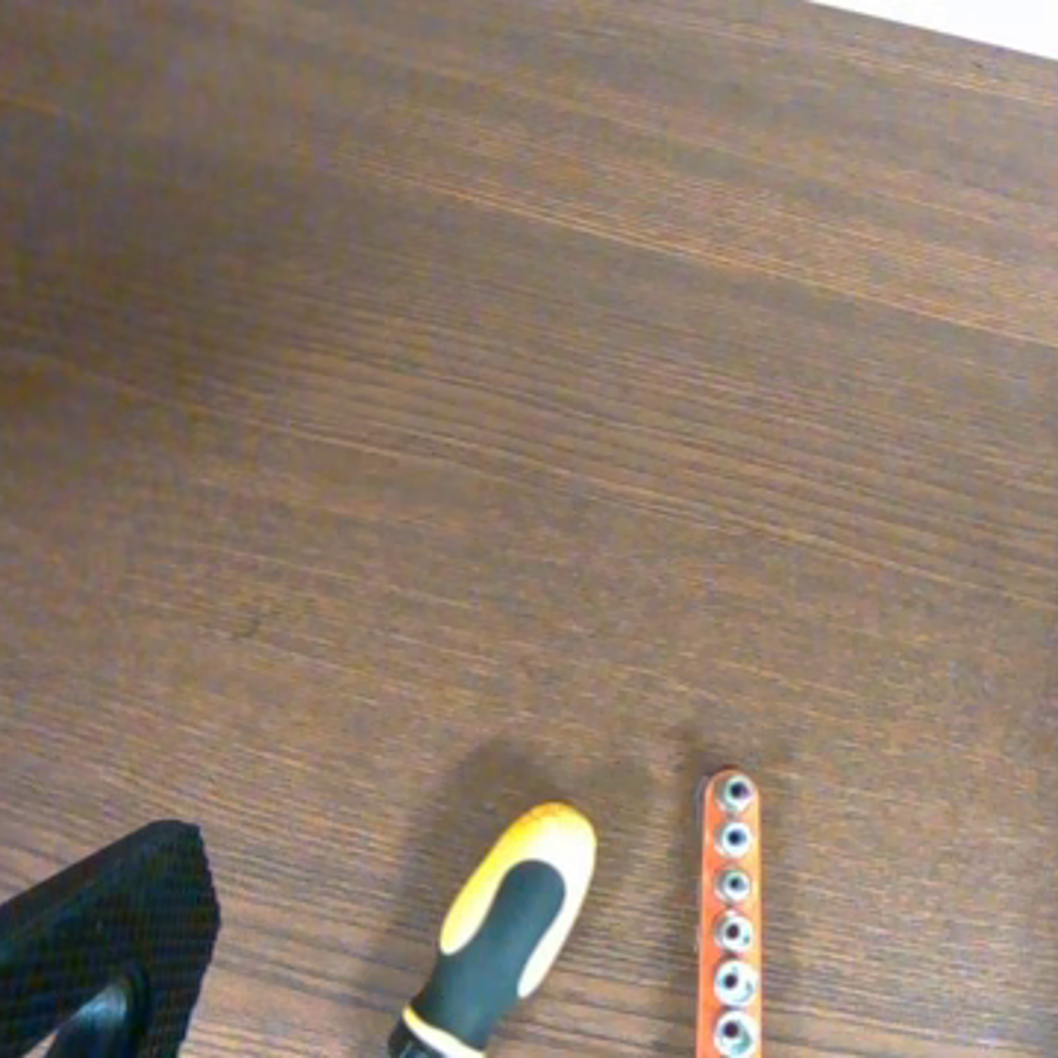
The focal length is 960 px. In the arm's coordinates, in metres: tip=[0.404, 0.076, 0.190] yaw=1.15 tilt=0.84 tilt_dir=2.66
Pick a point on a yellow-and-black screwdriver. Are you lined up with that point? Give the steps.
Yellow-and-black screwdriver: at (506, 927)
Going straight down, the gripper lands at: (617, 895)
Gap right in the picture: about -0.028 m
Gap up in the picture: about -0.008 m
Picture right, in the arm's axes = (cos(yaw), sin(yaw)) = (cos(1.15), sin(1.15)) = (0.408, 0.913)
Picture up, in the arm's axes = (-sin(yaw), cos(yaw)) = (-0.913, 0.408)
Move = gap right * picture right + gap up * picture up = -0.028 * (0.408, 0.913) + (-0.008) * (-0.913, 0.408) = (-0.004, -0.029) m
Target = tip + move = (0.404, 0.076) + (-0.004, -0.029) = (0.400, 0.047) m
Length of the move = sqrt((-0.004)^2 + (-0.029)^2) = 0.029 m
Lined up (within 0.02 m)? 0.029 >= 0.02, so no
